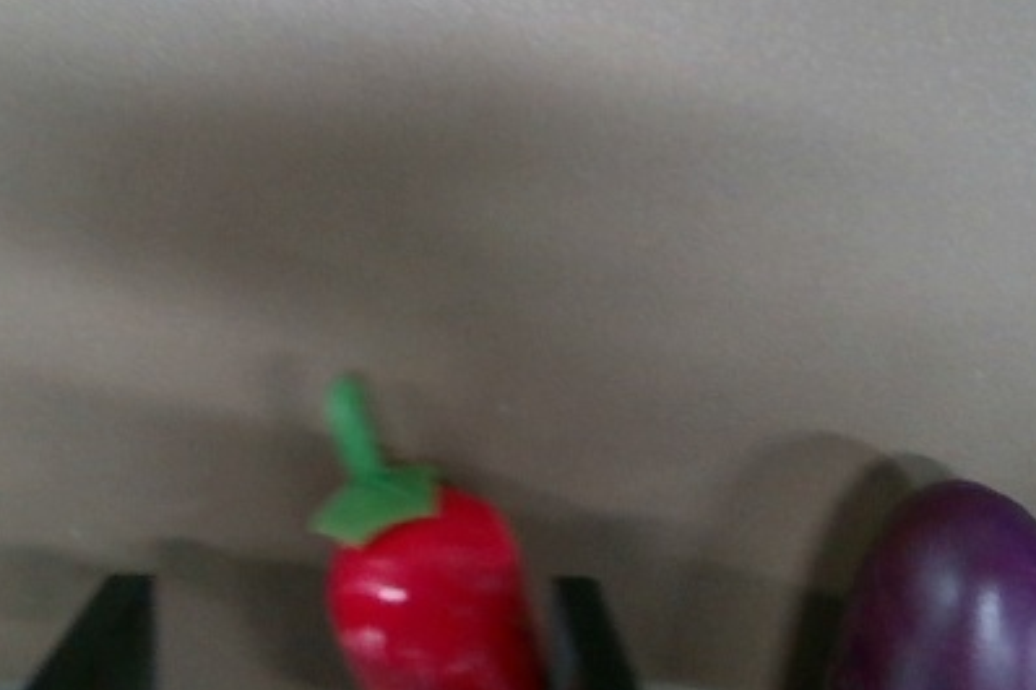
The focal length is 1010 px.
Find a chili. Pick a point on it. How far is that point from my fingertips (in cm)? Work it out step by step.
Where the fingertips would meet: at (350, 624), depth ≈ 16.4 cm
Chili: at (449, 662), depth ≈ 14.3 cm
Forward = object depth - fingertip depth = 14.3 - 16.4 = -2.1 cm
Right of the fingertips ≈ 1.5 cm
Down from the fingertips ≈ -0.3 cm
Straight-line distance = √(forward² + right² + down²) = √((-2.1)² + 1.5² + (-0.3)²) = 2.6 cm
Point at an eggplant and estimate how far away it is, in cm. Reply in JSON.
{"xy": [980, 652], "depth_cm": 14.2}
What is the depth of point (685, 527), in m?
0.16
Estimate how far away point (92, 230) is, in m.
0.15
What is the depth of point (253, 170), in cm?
14.6
